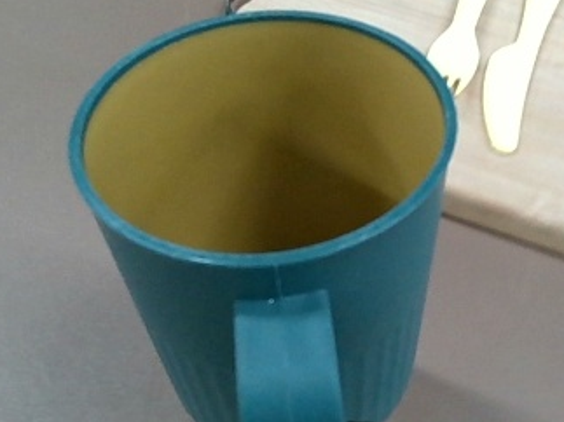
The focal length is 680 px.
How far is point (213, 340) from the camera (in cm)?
14.0
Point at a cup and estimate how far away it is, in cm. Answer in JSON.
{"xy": [262, 152], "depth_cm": 19.5}
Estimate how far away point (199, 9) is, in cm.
39.8
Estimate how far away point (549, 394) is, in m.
0.260
